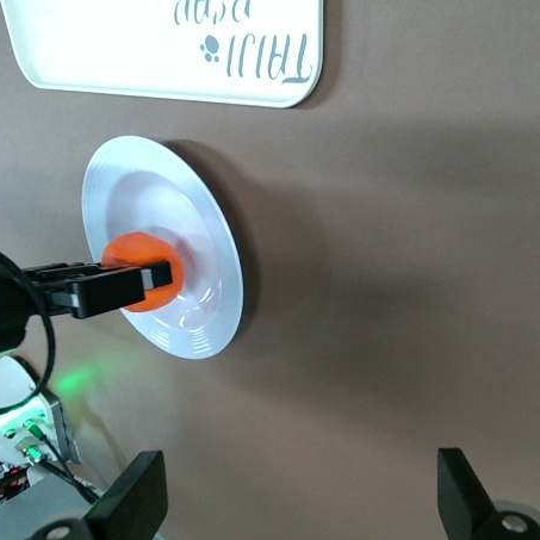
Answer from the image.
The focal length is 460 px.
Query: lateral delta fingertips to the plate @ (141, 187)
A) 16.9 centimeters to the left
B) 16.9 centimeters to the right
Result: A)
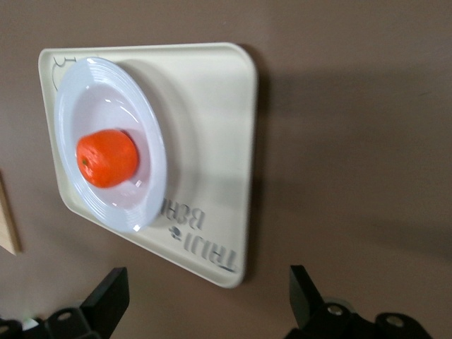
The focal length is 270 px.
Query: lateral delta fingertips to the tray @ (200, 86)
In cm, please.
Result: 1.6 centimeters to the left
